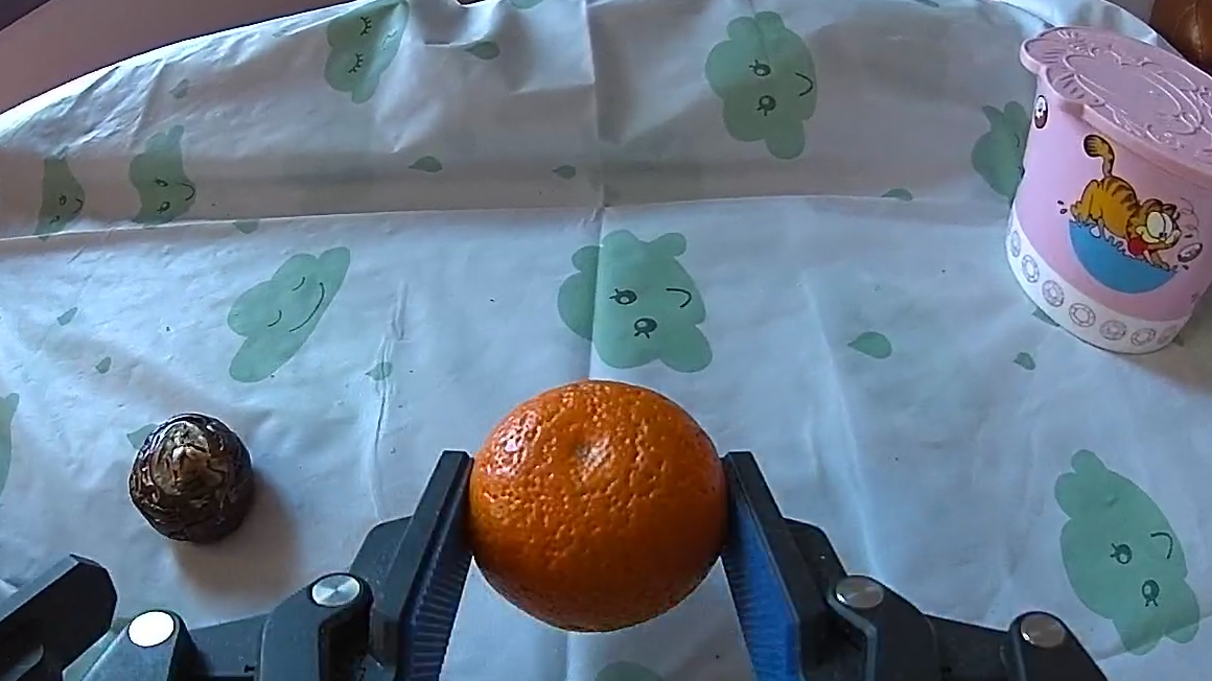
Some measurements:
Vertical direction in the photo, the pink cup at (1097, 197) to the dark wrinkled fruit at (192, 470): down.
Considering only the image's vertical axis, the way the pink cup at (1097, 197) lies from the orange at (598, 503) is up.
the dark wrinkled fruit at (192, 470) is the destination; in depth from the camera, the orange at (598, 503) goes farther
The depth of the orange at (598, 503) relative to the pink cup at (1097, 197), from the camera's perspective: closer.
